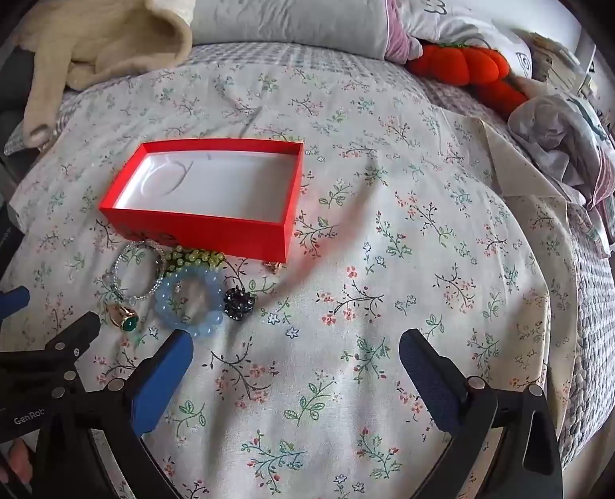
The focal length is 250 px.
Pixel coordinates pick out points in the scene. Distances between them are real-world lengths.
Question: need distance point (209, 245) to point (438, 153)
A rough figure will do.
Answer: The distance is about 39 cm.

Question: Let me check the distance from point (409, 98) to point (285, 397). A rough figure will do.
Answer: About 50 cm, straight-line.

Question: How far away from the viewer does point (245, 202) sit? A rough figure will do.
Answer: Close to 19 cm.

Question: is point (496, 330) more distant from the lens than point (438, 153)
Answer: no

